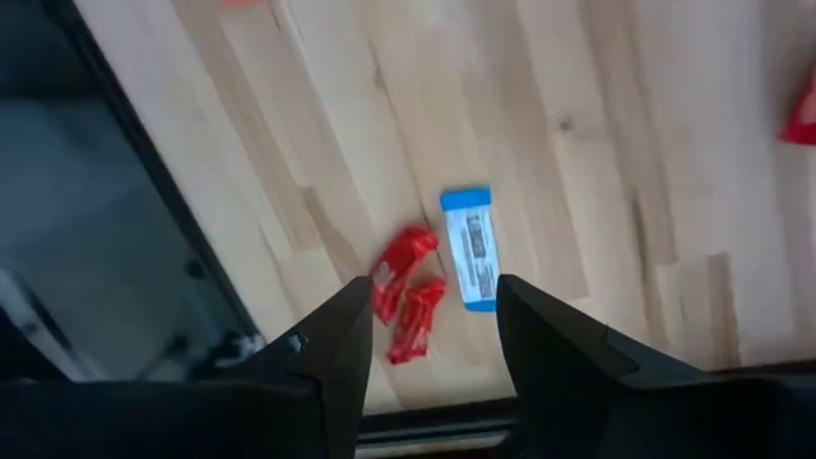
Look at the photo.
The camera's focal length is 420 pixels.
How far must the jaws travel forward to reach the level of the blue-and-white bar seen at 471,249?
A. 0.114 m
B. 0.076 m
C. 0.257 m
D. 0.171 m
D
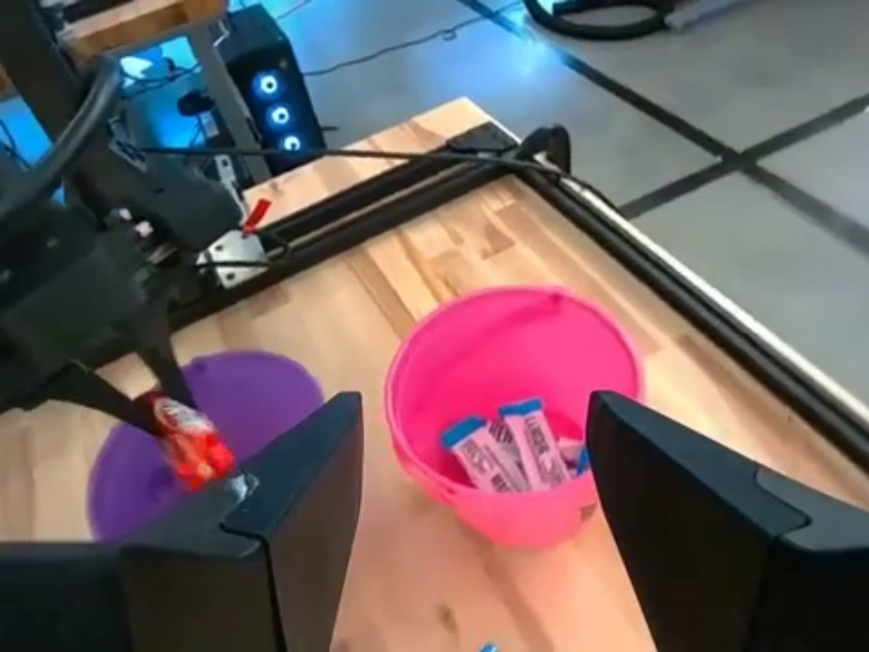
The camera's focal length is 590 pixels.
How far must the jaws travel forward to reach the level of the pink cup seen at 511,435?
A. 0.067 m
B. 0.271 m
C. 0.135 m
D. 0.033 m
B
